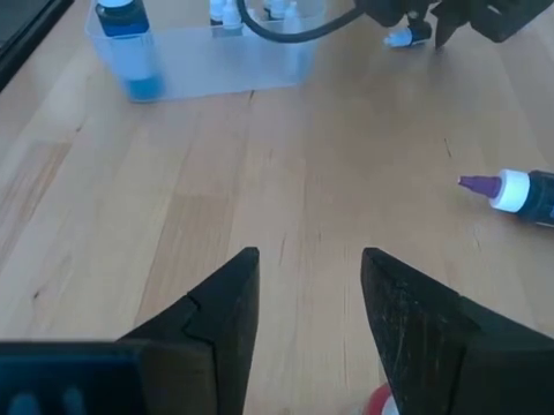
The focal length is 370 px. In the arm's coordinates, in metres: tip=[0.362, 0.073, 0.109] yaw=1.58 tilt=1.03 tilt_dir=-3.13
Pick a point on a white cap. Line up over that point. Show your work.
White cap: pixel (507, 202)
Where the gripper would land: (297, 374)
Error right in the picture: about 0.140 m
Error up in the picture: about 0.100 m
Picture right, in the arm's axes = (cos(yaw), sin(yaw)) = (cos(1.58), sin(1.58)) = (-0.009, 1.000)
Picture up, in the arm's axes = (-sin(yaw), cos(yaw)) = (-1.000, -0.009)
Move = error right * picture right + error up * picture up = 0.140 * (-0.009, 1.000) + 0.100 * (-1.000, -0.009) = (-0.101, 0.139) m
New position = tip + move = (0.362, 0.073) + (-0.101, 0.139) = (0.261, 0.212) m
Length of the move = sqrt((-0.101)^2 + 0.139^2) = 0.172 m
Lined up before moving (within 0.02 m)? 0.172 >= 0.02, so no
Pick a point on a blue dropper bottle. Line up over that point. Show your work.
Blue dropper bottle: pixel (133, 24)
Where the gripper would land: (297, 374)
Error right in the picture: about -0.118 m
Error up in the picture: about 0.222 m
Picture right, in the arm's axes = (cos(yaw), sin(yaw)) = (cos(1.58), sin(1.58)) = (-0.009, 1.000)
Picture up, in the arm's axes = (-sin(yaw), cos(yaw)) = (-1.000, -0.009)
Move = error right * picture right + error up * picture up = -0.118 * (-0.009, 1.000) + 0.222 * (-1.000, -0.009) = (-0.221, -0.120) m
New position = tip + move = (0.362, 0.073) + (-0.221, -0.120) = (0.141, -0.047) m
Length of the move = sqrt((-0.221)^2 + (-0.120)^2) = 0.251 m
Lined up before moving (within 0.02 m)? 0.251 >= 0.02, so no
